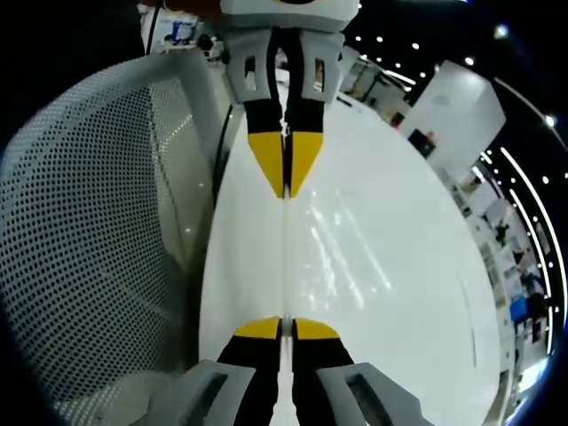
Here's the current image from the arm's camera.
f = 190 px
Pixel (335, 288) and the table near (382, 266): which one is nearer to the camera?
Pixel (335, 288) is nearer.

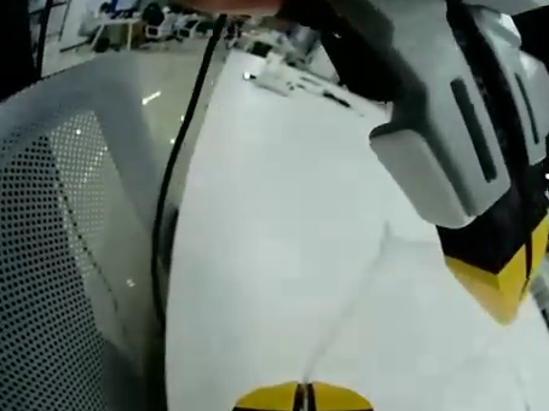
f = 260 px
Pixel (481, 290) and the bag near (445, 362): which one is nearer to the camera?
Pixel (481, 290) is nearer.

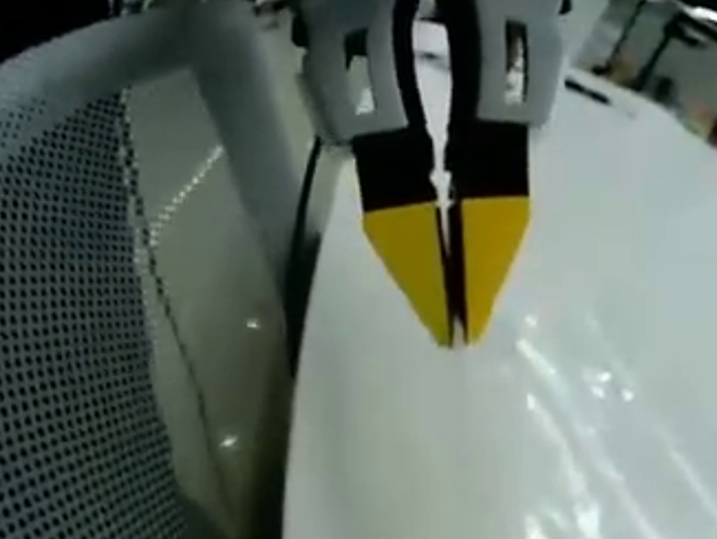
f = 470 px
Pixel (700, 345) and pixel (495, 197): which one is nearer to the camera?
Pixel (495, 197) is nearer.

